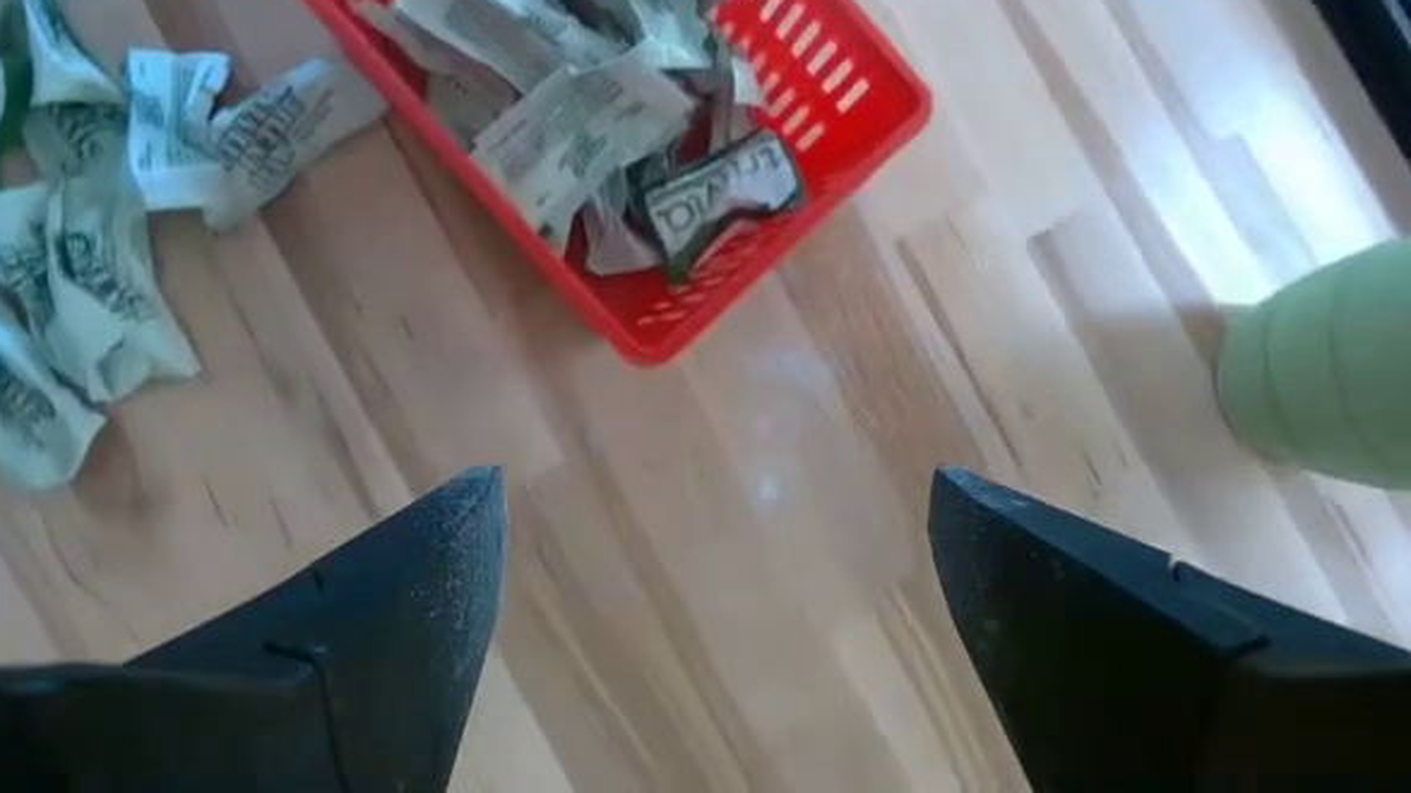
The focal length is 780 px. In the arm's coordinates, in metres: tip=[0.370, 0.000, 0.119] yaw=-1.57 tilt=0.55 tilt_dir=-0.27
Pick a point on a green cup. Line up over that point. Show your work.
Green cup: pixel (1318, 347)
Spot straight below the gripper: (616, 496)
Error right in the picture: about 0.217 m
Error up in the picture: about 0.048 m
Picture right, in the arm's axes = (cos(yaw), sin(yaw)) = (cos(-1.57), sin(-1.57)) = (0.001, -1.000)
Picture up, in the arm's axes = (-sin(yaw), cos(yaw)) = (1.000, 0.001)
Move = error right * picture right + error up * picture up = 0.217 * (0.001, -1.000) + 0.048 * (1.000, 0.001) = (0.048, -0.217) m
Goal = tip + move = (0.370, 0.000) + (0.048, -0.217) = (0.418, -0.217) m
Length of the move = sqrt(0.048^2 + (-0.217)^2) = 0.222 m
Lined up before moving (within 0.02 m)? 0.222 >= 0.02, so no
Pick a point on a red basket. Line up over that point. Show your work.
Red basket: pixel (847, 97)
Spot straight below the gripper: (616, 496)
Error right in the picture: about 0.061 m
Error up in the picture: about 0.116 m
Picture right, in the arm's axes = (cos(yaw), sin(yaw)) = (cos(-1.57), sin(-1.57)) = (0.001, -1.000)
Picture up, in the arm's axes = (-sin(yaw), cos(yaw)) = (1.000, 0.001)
Move = error right * picture right + error up * picture up = 0.061 * (0.001, -1.000) + 0.116 * (1.000, 0.001) = (0.116, -0.061) m
Goal = tip + move = (0.370, 0.000) + (0.116, -0.061) = (0.486, -0.061) m
Length of the move = sqrt(0.116^2 + (-0.061)^2) = 0.131 m
Lined up before moving (within 0.02 m)? 0.131 >= 0.02, so no
